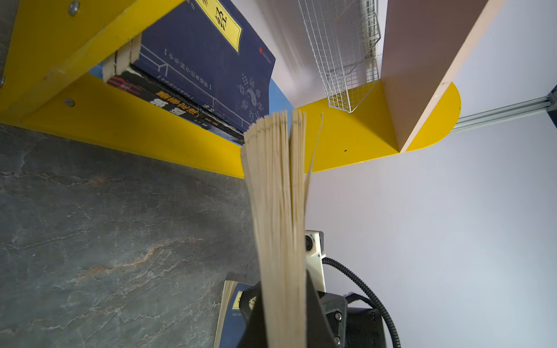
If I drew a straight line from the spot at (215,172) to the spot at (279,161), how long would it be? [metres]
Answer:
0.378m
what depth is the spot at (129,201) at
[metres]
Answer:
0.270m
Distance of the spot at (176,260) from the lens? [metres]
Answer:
0.315m
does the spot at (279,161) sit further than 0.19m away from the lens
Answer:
nope
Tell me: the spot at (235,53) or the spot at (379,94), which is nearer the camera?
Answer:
the spot at (235,53)
